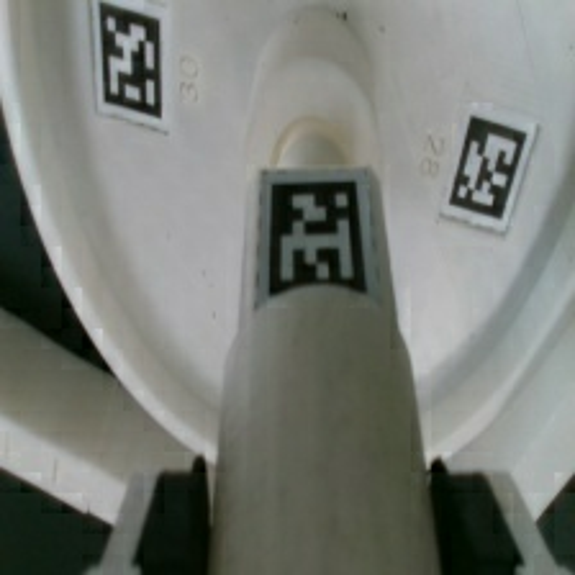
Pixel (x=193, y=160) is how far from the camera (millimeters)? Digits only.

151

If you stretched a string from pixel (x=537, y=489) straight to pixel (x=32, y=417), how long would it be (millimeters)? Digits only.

206

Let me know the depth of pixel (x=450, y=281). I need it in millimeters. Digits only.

162

